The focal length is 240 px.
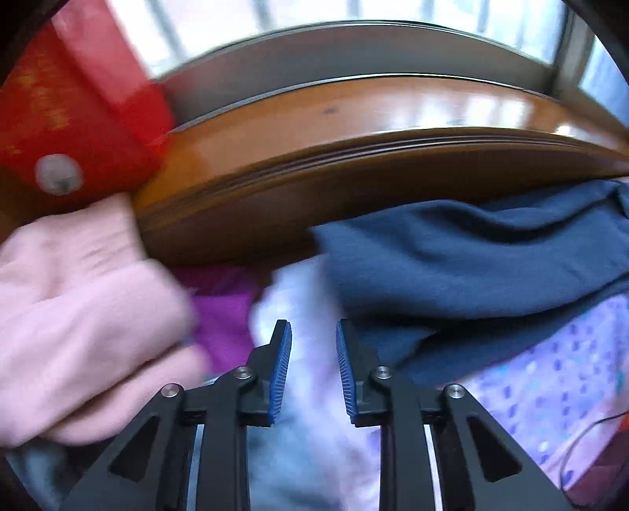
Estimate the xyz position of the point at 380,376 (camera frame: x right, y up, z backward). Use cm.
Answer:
(2.2, -3.8, -7.4)

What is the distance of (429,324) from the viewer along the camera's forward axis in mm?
125

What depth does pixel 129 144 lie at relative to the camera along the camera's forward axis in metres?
0.13

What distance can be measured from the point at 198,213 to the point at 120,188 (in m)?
0.09

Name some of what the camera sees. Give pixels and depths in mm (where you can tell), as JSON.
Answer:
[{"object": "pink garment", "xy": [83, 315]}, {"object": "purple cloth", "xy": [224, 315], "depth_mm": 164}, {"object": "pale cloth", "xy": [303, 393], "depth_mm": 132}, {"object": "brown wooden rail", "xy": [354, 157], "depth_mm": 127}, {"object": "red box", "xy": [75, 106]}, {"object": "thin dark cable", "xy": [608, 418]}]

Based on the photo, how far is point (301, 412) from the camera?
0.13m

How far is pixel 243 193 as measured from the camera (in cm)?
13.2

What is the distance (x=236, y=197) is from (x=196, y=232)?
0.04 m

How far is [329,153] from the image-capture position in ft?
0.42

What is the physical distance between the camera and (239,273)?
177 mm

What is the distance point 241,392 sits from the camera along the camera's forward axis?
0.229 ft

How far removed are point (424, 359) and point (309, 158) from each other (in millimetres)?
138

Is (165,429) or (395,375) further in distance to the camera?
(395,375)

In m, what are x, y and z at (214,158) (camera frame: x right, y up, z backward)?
(-0.066, 0.071, -0.140)

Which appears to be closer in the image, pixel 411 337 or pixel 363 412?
pixel 363 412

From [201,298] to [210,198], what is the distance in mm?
80

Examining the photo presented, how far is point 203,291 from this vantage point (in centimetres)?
17.4
